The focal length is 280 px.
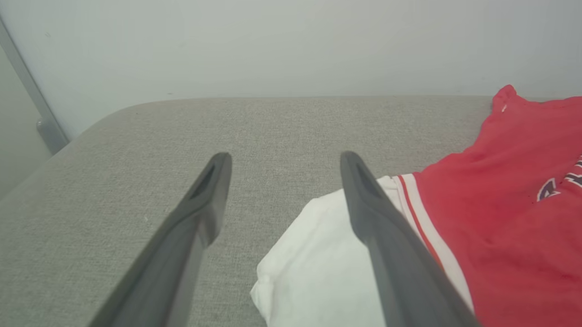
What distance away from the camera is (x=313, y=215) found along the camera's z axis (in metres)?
0.222

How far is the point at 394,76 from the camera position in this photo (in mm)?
563

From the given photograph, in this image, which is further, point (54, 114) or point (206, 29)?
point (54, 114)

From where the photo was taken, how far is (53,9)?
0.533 m

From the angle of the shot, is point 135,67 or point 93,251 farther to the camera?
point 135,67

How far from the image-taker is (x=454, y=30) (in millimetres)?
497

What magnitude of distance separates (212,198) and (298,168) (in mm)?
198

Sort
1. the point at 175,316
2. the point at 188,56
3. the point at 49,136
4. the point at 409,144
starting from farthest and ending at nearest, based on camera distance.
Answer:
1. the point at 49,136
2. the point at 188,56
3. the point at 409,144
4. the point at 175,316

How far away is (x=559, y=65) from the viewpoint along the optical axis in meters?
0.517

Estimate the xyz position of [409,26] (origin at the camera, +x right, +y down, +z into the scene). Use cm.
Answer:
(22.5, -26.0, 49.9)

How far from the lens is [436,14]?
1.585ft

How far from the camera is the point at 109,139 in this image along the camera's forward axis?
0.366 metres

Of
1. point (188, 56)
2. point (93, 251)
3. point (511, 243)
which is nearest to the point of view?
point (511, 243)

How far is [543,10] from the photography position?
0.461m

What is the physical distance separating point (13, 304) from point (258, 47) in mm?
508

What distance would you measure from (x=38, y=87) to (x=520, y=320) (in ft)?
3.120

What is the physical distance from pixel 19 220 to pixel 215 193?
301 mm

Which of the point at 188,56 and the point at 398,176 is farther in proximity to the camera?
the point at 188,56

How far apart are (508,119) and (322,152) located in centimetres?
23.0

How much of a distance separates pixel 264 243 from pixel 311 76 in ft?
1.457

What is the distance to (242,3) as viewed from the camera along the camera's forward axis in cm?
50.1

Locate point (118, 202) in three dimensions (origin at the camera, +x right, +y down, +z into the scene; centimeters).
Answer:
(-16.3, 3.7, 26.5)

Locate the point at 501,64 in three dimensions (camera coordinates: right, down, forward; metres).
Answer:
(0.426, -0.199, 0.528)
